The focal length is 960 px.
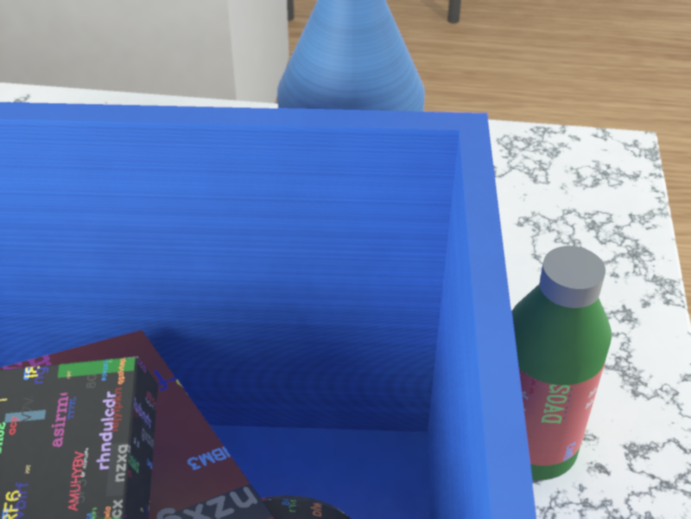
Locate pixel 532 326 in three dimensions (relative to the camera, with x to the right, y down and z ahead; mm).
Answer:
(93, 33, 479)

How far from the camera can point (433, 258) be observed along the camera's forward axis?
18.42 inches

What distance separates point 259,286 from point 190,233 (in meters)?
0.047

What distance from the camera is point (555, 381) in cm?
48.5

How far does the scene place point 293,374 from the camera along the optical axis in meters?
0.533

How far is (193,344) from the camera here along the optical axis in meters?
0.518

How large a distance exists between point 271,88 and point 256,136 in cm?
153.0

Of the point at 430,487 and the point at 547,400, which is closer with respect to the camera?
the point at 547,400

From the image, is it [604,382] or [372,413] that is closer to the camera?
[372,413]

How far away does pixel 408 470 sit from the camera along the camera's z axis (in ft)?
1.792

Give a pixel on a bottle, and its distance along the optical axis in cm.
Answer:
(561,355), 47.5 cm

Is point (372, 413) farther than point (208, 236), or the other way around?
point (372, 413)

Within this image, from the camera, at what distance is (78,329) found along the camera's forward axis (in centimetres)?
51.3

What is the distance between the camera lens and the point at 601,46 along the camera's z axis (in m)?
2.141

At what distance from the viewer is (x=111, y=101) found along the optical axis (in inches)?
31.95

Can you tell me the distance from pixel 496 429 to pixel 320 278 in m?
0.193

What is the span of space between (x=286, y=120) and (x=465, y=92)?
1.640 meters

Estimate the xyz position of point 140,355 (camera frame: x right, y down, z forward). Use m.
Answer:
(-0.101, 0.048, 0.476)
